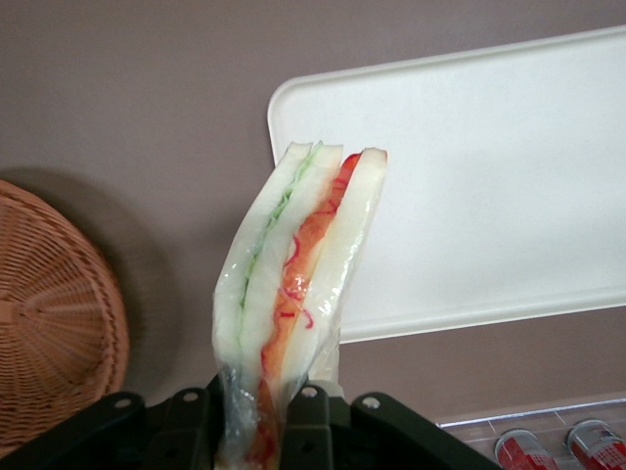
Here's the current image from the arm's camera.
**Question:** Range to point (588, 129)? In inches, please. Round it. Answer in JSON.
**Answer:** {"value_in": 14}

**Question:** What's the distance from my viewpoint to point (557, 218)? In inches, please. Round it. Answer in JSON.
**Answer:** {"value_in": 15}

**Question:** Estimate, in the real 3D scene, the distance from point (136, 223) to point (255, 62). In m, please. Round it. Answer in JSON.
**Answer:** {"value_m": 0.20}

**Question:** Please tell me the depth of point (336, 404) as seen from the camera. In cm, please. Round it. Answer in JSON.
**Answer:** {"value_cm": 11}

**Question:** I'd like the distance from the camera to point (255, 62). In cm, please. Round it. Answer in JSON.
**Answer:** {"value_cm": 35}

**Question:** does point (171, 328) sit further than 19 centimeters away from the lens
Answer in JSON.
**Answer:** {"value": true}

